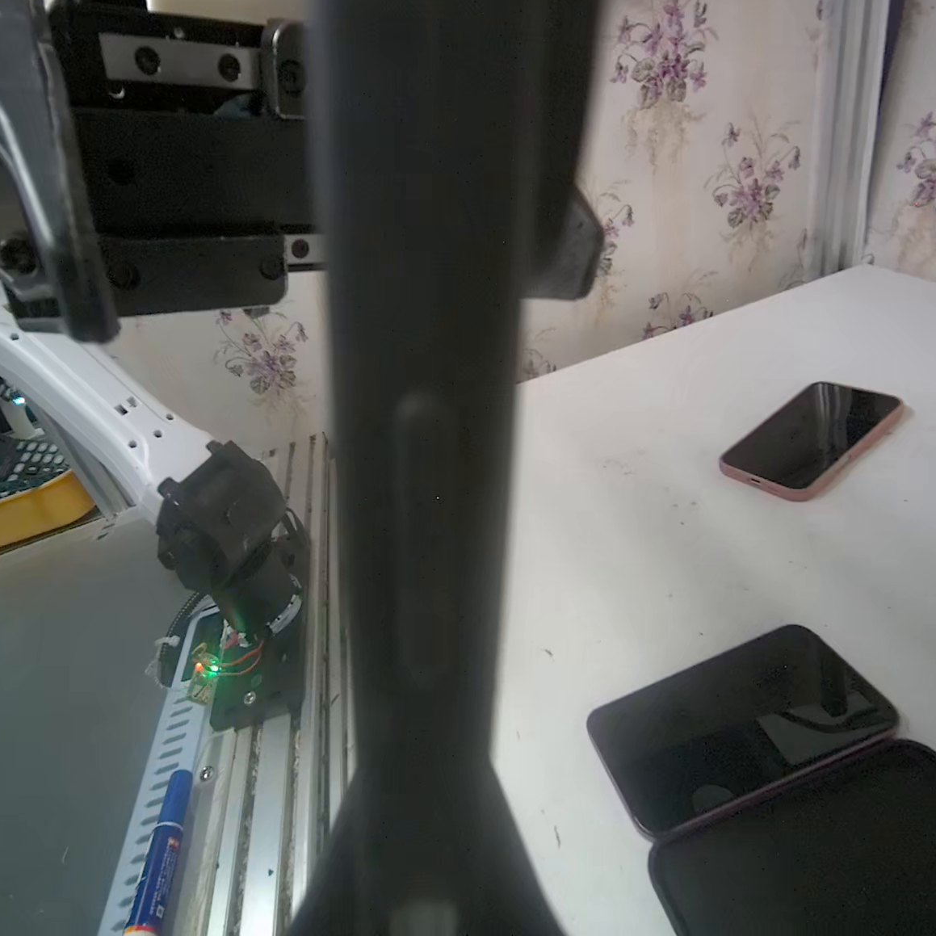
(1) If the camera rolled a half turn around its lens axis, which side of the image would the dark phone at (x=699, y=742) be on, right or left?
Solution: left
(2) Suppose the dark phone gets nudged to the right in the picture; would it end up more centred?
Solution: no
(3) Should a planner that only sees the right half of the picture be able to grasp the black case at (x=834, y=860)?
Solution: yes
